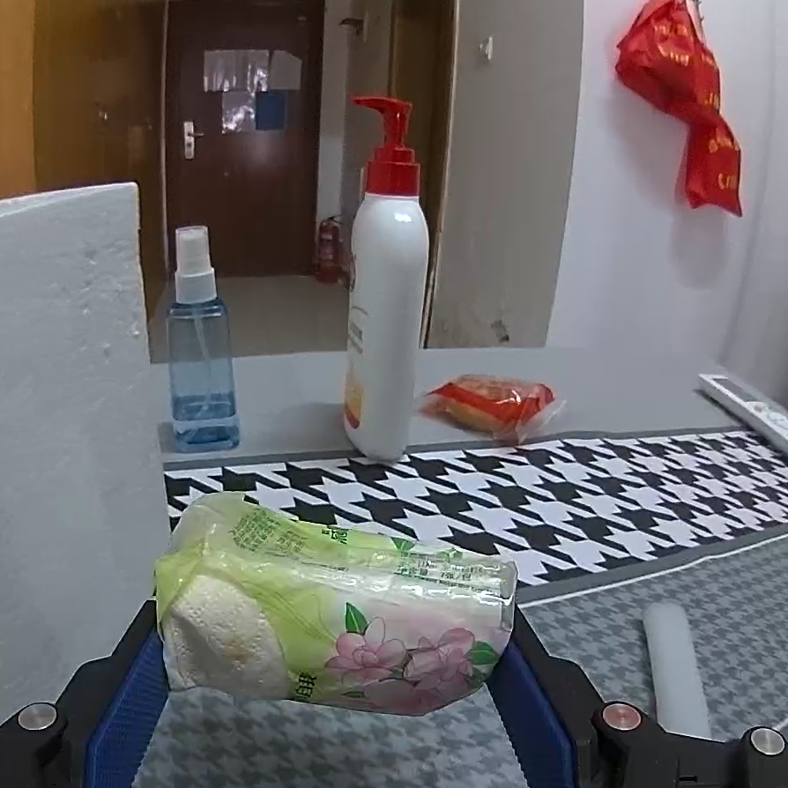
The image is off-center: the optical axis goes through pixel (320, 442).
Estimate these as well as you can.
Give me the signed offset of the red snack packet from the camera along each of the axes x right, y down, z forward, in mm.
(106, -42, 342)
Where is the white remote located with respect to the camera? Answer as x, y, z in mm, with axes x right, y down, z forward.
(385, -27, 341)
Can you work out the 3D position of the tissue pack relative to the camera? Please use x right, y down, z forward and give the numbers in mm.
(2, 28, 102)
